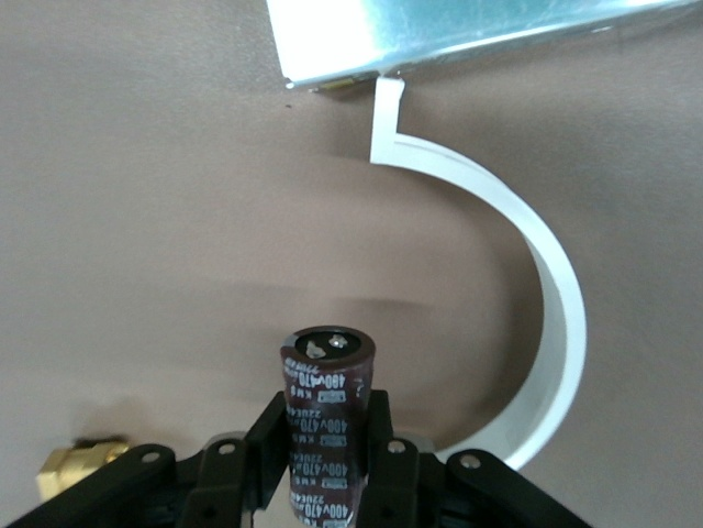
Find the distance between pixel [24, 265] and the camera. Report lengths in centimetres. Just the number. 19.0
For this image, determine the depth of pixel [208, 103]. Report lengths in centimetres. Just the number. 15.8
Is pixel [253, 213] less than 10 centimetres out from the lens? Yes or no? No
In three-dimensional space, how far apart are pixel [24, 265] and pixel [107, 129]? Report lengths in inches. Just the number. 3.1
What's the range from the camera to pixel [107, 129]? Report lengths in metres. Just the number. 0.165
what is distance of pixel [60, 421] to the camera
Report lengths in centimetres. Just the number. 22.1
